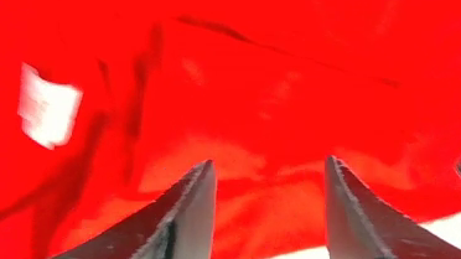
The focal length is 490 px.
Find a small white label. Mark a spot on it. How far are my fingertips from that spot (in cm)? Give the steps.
Where the fingertips would meet: pixel (266, 173), depth ≈ 14.9 cm
Small white label: pixel (48, 104), depth ≈ 20.6 cm
Forward = object depth - fingertip depth = 20.6 - 14.9 = 5.7 cm
Right of the fingertips ≈ -9.3 cm
Down from the fingertips ≈ -2.2 cm
Total distance = √(forward² + right² + down²) = √(5.7² + (-9.3)² + (-2.2)²) = 11.1 cm
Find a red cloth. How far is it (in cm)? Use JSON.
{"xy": [249, 11], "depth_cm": 22.6}
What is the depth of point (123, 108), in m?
0.215
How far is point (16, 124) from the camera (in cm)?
20.2
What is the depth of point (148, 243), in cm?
8.5
